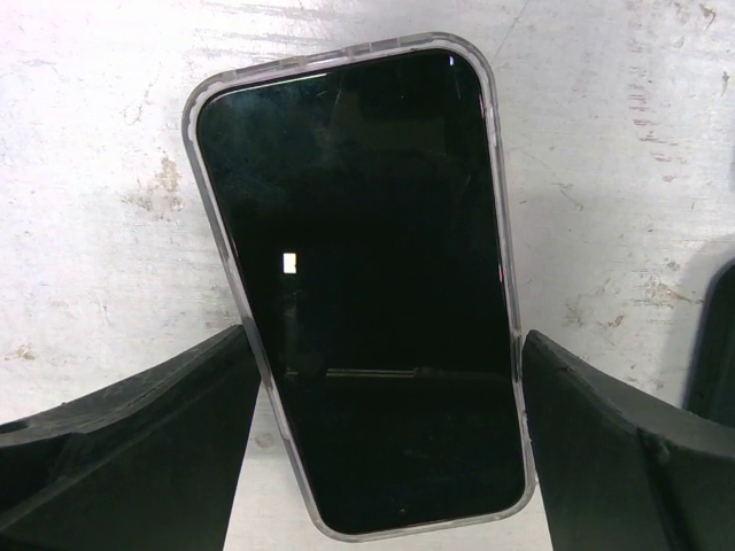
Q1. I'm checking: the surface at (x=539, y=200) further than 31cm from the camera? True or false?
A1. False.

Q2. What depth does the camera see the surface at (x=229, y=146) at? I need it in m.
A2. 0.123m.

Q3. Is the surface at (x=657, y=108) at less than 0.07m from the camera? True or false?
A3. False.

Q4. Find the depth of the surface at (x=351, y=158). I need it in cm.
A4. 12.3cm.

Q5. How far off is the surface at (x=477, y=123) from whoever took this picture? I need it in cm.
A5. 11.9cm.

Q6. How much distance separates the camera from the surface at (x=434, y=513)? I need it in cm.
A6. 16.4cm.

